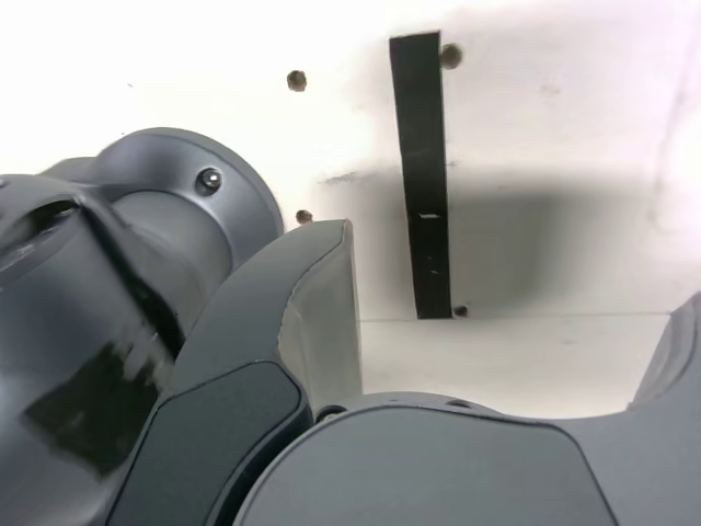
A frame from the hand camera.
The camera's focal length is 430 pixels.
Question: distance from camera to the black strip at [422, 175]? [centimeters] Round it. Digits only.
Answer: 20

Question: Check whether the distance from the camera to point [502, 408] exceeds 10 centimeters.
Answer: yes

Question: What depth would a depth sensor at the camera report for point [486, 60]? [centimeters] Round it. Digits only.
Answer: 17

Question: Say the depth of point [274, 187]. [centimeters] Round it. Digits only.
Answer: 21

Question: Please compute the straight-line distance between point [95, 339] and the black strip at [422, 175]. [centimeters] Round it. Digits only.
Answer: 15

